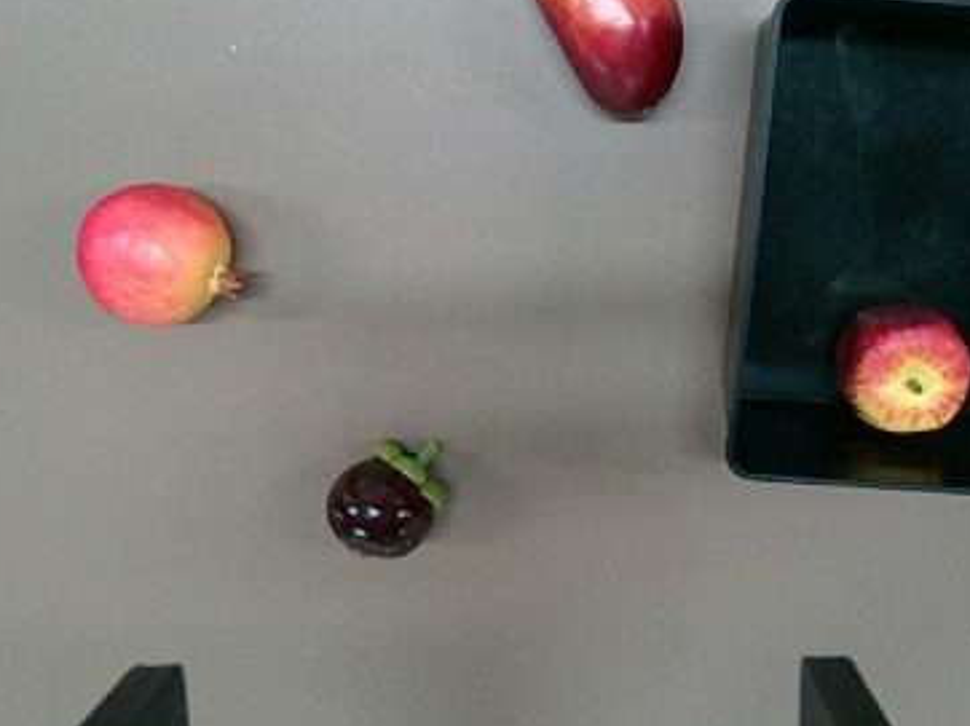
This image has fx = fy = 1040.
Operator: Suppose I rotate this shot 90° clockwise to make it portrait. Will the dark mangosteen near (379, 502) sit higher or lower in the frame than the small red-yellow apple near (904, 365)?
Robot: Higher.
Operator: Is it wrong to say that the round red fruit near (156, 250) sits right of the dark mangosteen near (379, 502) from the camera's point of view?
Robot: Yes.
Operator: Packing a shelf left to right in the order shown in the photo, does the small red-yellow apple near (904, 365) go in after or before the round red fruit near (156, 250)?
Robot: After.
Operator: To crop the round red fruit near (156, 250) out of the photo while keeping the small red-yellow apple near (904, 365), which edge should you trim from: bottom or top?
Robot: Top.
